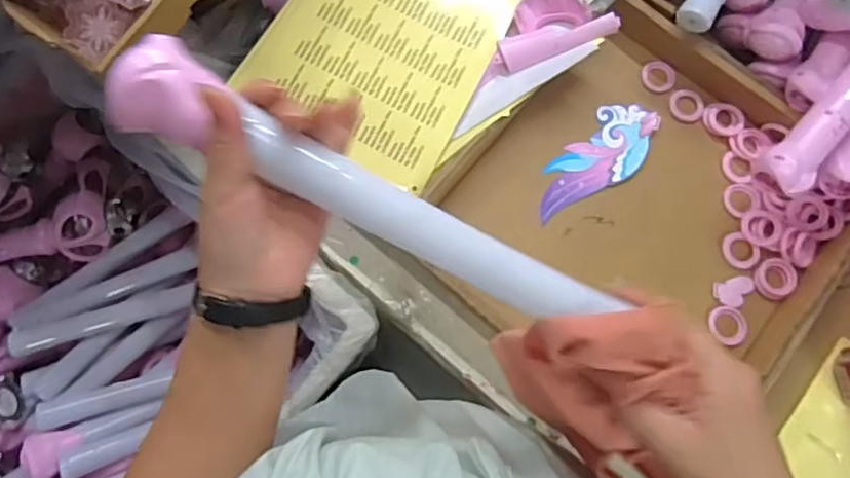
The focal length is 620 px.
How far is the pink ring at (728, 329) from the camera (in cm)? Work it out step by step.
Opposite edges: (728, 306), (728, 347)
True size ≈ 4.2 cm
Size in pixels = 347 − 306 = 41 px
Depth = focal length × true size ÷ size in pixels = 620 × 4.2 ÷ 41 = 63.5 cm
